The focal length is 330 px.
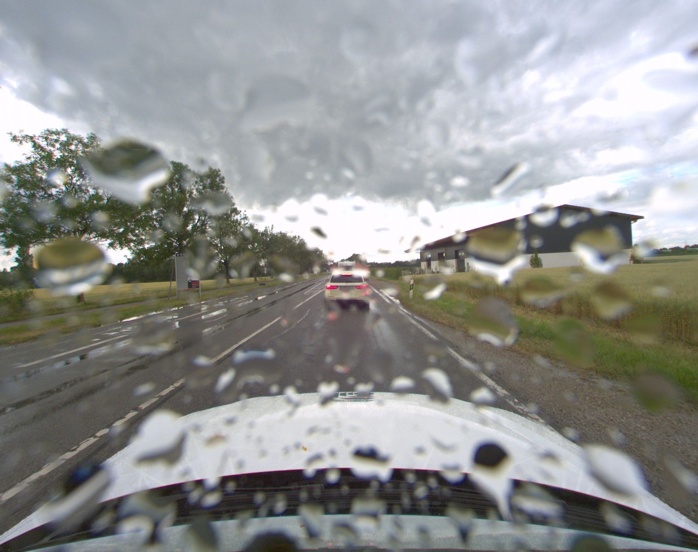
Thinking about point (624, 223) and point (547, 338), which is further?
point (624, 223)

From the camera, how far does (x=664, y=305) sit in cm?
774

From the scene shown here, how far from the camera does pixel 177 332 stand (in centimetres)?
890

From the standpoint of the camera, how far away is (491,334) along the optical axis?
721 centimetres

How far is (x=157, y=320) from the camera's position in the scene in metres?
12.3

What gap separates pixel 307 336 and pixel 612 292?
27.4ft

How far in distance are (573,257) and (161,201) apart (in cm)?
5842

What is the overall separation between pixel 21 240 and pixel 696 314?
2922 centimetres

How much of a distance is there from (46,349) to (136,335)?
184 cm

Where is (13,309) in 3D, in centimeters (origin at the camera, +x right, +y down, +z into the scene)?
(-1742, 170, 1684)

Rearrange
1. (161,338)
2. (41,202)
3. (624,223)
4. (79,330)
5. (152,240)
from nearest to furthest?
(161,338)
(79,330)
(41,202)
(152,240)
(624,223)

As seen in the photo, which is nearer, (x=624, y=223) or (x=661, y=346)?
(x=661, y=346)

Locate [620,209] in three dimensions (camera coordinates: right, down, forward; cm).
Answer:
(4246, -1022, 5244)

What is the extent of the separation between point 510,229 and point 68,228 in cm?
5524

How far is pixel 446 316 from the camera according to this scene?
953cm

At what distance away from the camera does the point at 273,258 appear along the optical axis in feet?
244

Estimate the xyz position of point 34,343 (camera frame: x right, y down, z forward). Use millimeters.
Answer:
(-8608, 1830, 8917)

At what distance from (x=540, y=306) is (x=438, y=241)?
64.0 metres

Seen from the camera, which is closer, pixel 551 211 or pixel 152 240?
pixel 152 240

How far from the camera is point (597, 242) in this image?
53.8m

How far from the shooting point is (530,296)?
13455mm

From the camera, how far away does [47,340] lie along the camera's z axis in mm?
9159

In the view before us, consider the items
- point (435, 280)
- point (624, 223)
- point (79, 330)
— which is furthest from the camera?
point (624, 223)
